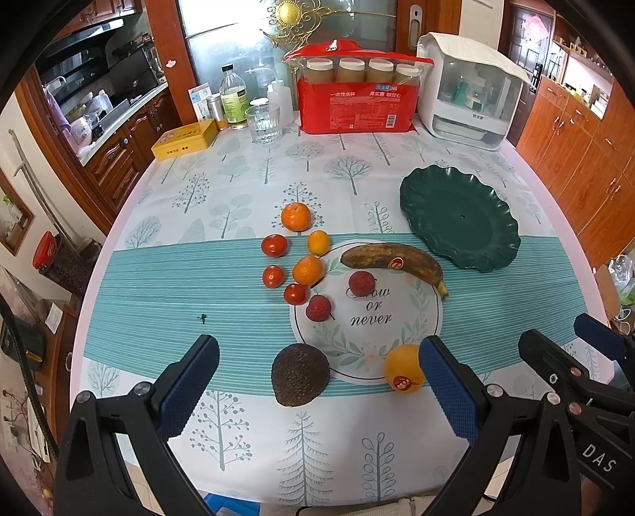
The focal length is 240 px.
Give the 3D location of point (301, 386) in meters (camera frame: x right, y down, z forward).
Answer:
(-0.014, 0.112, 0.214)

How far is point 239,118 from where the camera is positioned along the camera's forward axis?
559mm

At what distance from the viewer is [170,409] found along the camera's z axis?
63 millimetres

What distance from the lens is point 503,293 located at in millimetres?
301

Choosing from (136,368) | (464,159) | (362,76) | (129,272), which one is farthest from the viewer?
(464,159)

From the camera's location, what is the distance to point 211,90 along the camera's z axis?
21.62 inches

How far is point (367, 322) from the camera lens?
298mm

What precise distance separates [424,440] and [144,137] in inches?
81.03

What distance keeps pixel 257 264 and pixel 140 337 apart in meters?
0.223

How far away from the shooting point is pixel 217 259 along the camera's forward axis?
0.358 meters

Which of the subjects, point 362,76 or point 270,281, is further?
point 362,76

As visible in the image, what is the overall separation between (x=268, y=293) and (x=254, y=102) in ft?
1.811

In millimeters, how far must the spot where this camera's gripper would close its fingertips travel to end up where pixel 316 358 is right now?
117

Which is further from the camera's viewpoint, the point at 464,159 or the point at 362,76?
the point at 464,159

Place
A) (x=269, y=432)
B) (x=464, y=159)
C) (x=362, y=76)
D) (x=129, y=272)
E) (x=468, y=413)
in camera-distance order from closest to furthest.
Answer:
(x=468, y=413)
(x=269, y=432)
(x=129, y=272)
(x=362, y=76)
(x=464, y=159)

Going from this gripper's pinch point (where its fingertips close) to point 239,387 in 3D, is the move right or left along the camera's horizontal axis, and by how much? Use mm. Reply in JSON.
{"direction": "left", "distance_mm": 92}

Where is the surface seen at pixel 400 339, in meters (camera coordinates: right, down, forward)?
(0.105, 0.088, 0.284)

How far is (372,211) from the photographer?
0.393 meters

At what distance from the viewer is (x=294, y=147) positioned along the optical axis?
50.9 centimetres

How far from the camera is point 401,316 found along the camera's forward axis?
29.9cm

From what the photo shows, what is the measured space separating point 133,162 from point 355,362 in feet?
5.775

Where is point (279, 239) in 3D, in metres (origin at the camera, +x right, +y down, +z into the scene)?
(-0.052, -0.041, 0.339)

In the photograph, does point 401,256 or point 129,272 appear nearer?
point 401,256

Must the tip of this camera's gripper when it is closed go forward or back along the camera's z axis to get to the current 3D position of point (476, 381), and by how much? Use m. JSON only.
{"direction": "back", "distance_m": 0.062}

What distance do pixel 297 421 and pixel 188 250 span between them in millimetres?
311

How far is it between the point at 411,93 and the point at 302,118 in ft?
0.884

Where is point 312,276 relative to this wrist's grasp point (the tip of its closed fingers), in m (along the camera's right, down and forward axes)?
(-0.004, -0.025, 0.175)
